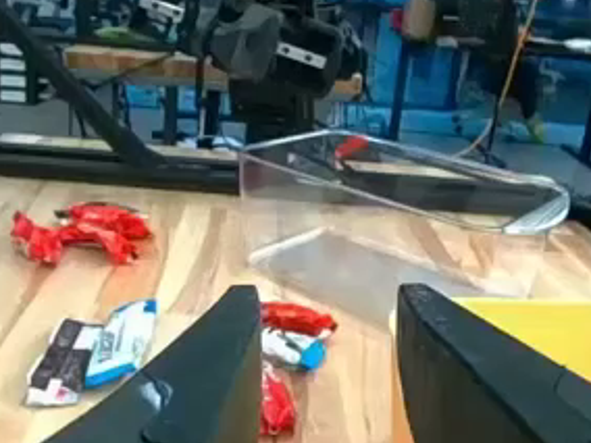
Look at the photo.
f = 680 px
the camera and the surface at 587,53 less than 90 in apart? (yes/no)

no

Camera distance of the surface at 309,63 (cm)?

57.3 cm

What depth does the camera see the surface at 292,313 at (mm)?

471 mm

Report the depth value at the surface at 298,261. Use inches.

22.1 in

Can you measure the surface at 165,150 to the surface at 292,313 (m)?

0.445 m

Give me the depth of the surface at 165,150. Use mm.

856 mm

